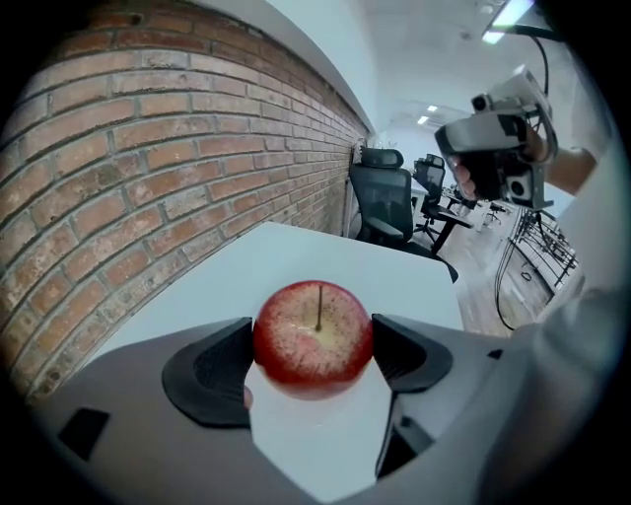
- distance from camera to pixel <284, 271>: 31 cm
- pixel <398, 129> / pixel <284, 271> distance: 642 cm
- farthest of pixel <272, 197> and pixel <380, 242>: Pixel <380, 242>
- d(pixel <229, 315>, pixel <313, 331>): 23 cm
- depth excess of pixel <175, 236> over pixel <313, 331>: 20 cm
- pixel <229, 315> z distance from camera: 23 cm
